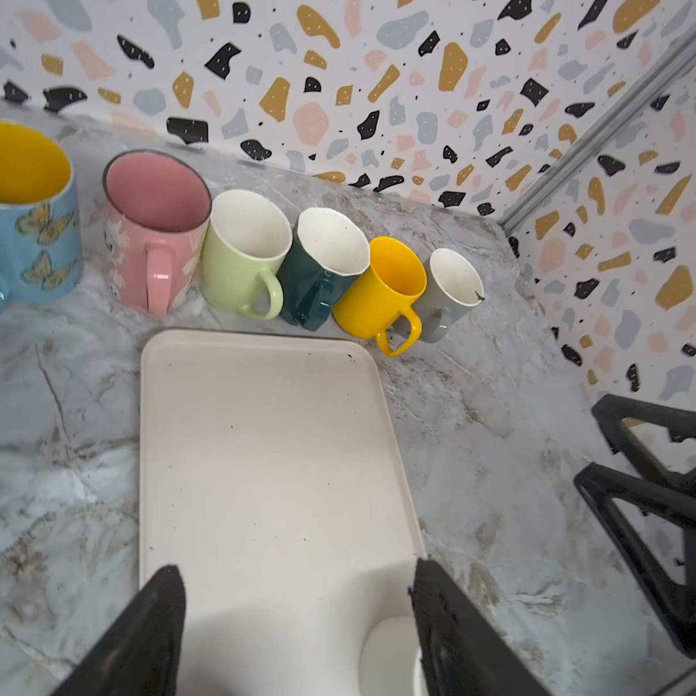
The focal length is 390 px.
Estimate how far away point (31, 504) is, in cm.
30.0
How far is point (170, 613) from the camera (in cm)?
8.4
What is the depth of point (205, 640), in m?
0.303
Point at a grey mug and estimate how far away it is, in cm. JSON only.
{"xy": [454, 291], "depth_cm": 48.8}
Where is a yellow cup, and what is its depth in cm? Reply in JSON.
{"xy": [380, 298], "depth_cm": 43.6}
